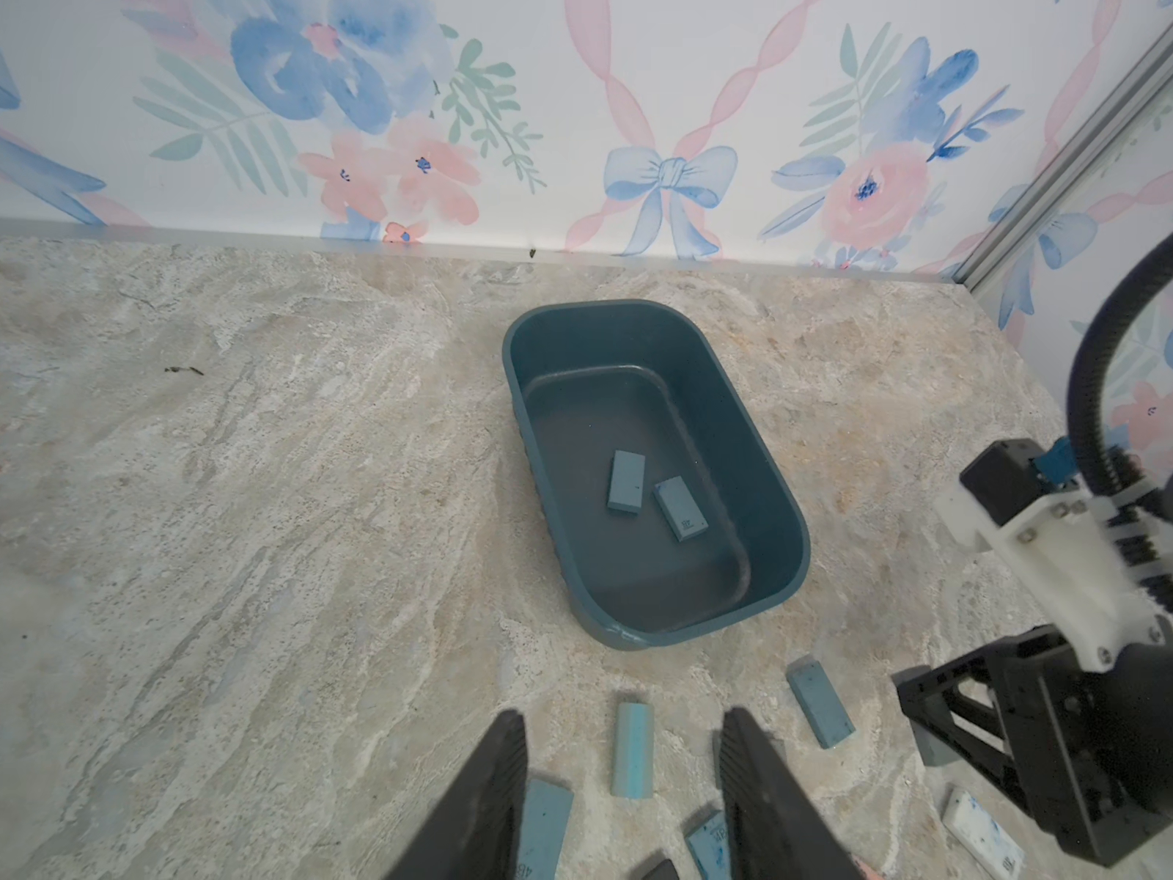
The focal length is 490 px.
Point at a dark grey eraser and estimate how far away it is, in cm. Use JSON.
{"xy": [629, 466], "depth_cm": 37.7}
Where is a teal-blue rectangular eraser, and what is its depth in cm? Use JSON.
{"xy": [814, 691], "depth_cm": 32.6}
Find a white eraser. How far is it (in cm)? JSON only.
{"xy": [971, 823], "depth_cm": 30.7}
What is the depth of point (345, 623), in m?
0.288
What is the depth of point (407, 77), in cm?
39.0
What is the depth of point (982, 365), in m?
0.599
